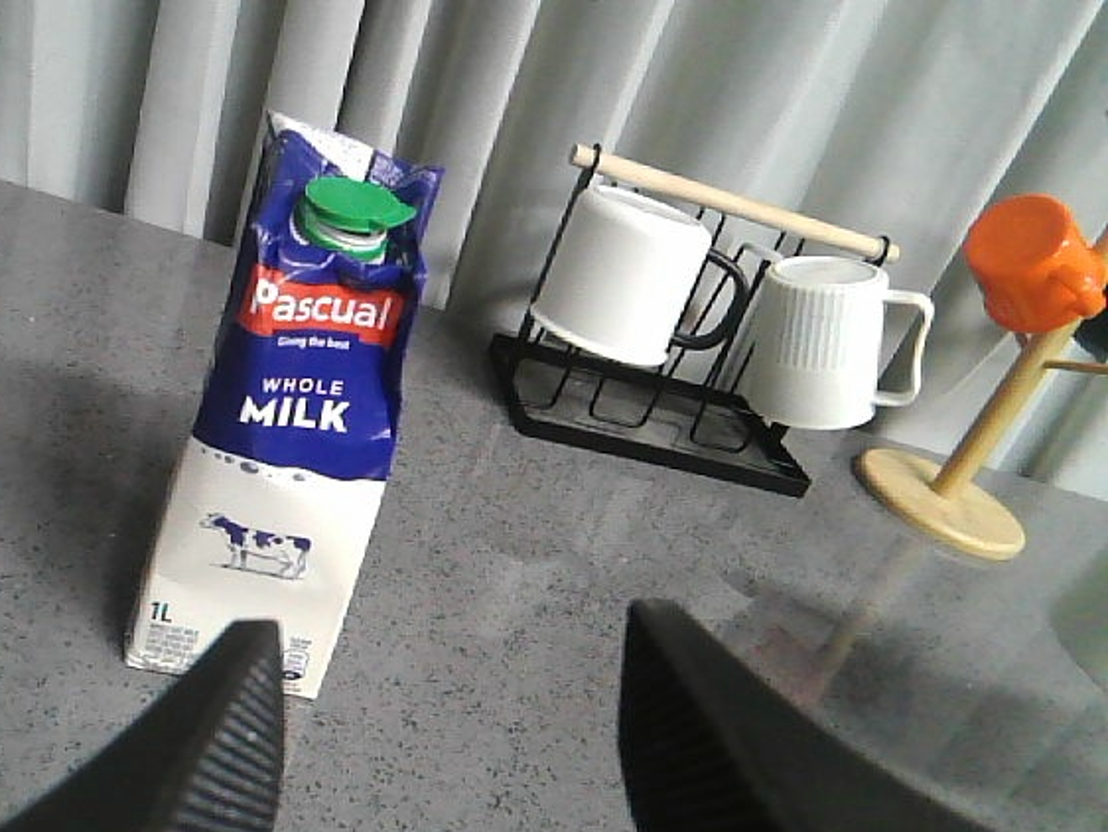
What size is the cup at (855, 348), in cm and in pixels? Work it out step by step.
Actual span ≈ 11.0 cm
Opposite edges: (753, 330), (920, 361)
Span in the image = √((920 - 753)² + (361 - 330)²) = 170 px
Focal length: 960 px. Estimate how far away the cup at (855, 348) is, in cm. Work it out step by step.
Distance = focal length × actual span / span in the image = 960 × 11.0 / 170 = 62.1 cm
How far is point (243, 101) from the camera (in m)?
0.72
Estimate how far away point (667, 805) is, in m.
0.10
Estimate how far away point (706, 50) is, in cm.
74.0
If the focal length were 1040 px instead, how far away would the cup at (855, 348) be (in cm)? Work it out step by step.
Distance = focal length × actual span / span in the image = 1040 × 11.0 / 170 = 67.3 cm
